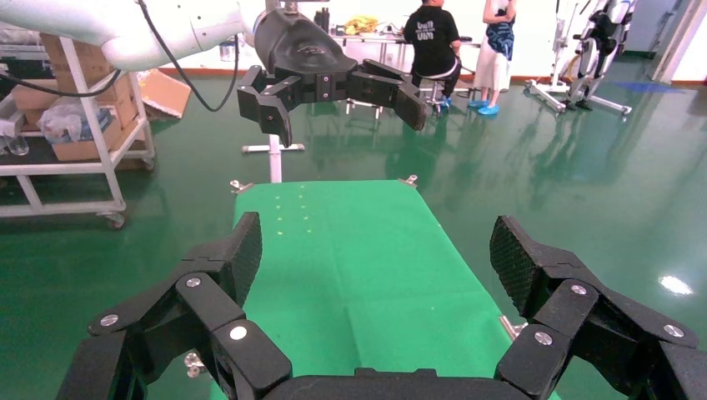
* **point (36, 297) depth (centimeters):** 148
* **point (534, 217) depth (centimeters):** 227
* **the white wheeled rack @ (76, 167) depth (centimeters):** 164
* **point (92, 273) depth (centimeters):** 160
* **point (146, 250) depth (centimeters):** 174
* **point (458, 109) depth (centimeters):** 388
